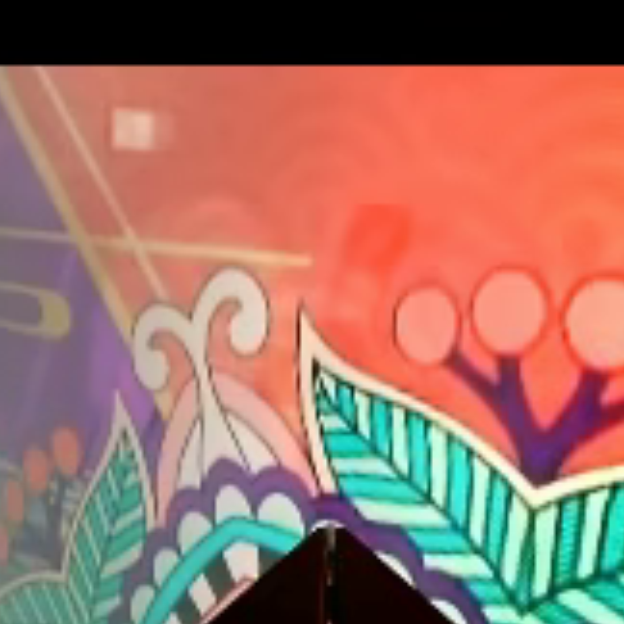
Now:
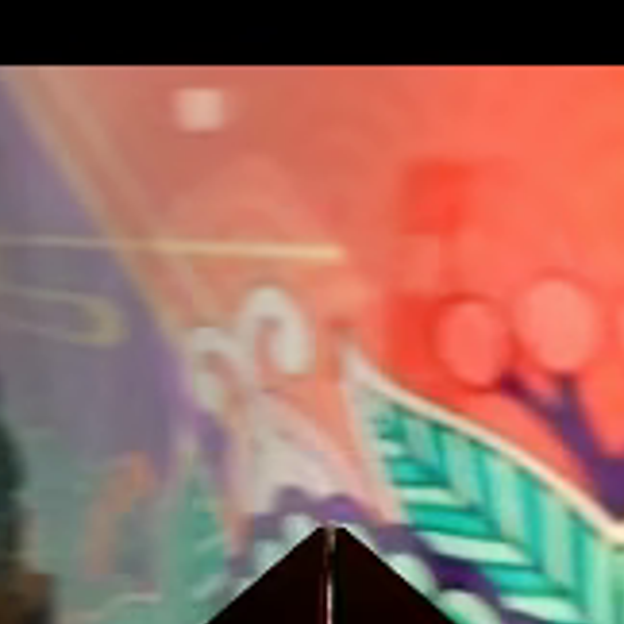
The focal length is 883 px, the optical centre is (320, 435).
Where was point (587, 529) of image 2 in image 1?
[507, 494]
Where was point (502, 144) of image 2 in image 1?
[470, 158]
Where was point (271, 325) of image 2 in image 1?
[229, 306]
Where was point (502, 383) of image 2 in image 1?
[448, 363]
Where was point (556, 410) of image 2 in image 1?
[493, 387]
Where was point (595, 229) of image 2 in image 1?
[543, 234]
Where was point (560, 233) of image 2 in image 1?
[512, 235]
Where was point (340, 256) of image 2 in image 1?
[308, 246]
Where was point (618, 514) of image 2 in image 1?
[536, 479]
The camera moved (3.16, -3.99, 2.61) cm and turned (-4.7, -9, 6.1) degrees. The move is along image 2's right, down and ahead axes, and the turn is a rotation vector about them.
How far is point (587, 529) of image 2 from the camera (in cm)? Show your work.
Same point in image 1: (507, 494)
Lens distortion: small
Without the rotation = (507, 494) rotated by (4.7, 9, -6.1) degrees = (659, 394)
Parallax in y = 394 − 529 = -135 px
Pixels from centre = 394 − 435 = -41 px
Depth = (focal length × move down − pixels from centre × move ahead) / parallax = (883 × (-3.99) − (-41) × 2.61) / (-135) = (-3523.17 − (-107.01)) / (-135) = -3416.16 / (-135) = 25.3 cm
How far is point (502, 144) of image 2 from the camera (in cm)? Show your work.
Same point in image 1: (470, 158)
Lens distortion: small
Without the rotation = (470, 158) rotated by (4.7, 9, -6.1) degrees = (588, 40)
Parallax in y = 40 − 144 = -104 px
Pixels from centre = 40 − 435 = -395 px
Depth = (focal length × move down − pixels from centre × move ahead) / parallax = (883 × (-3.99) − (-395) × 2.61) / (-104) = (-3523.17 − (-1030.95)) / (-104) = -2492.22 / (-104) = 24.0 cm
